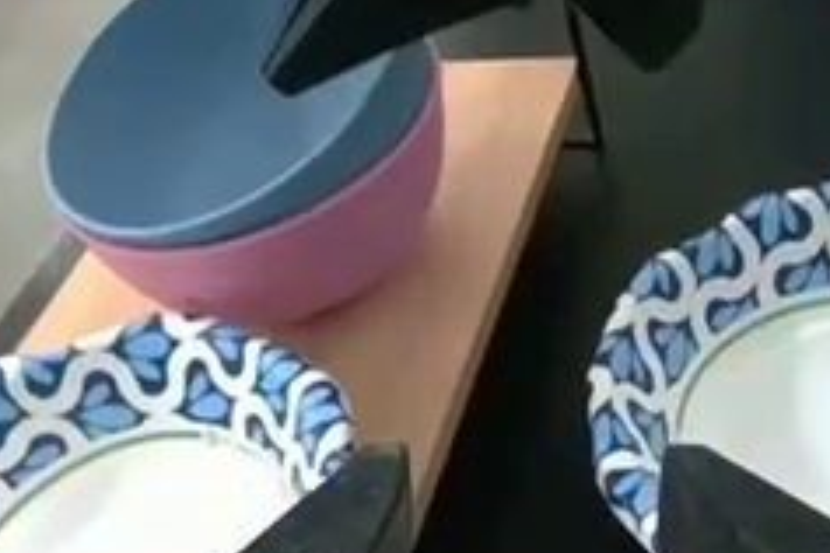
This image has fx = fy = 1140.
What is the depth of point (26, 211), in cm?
225.9
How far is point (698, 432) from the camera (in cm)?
39.8
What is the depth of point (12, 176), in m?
2.369
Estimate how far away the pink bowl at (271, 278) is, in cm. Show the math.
Real span ≈ 10.9 cm
Edge pixels: (147, 294), (440, 169)
Apparent span = sqrt((440 - 147)^2 + (294 - 169)^2) = 319 px
Distance from the camera = focal length * real span / apparent span = 1140 * 10.9 / 319 = 39.0 cm
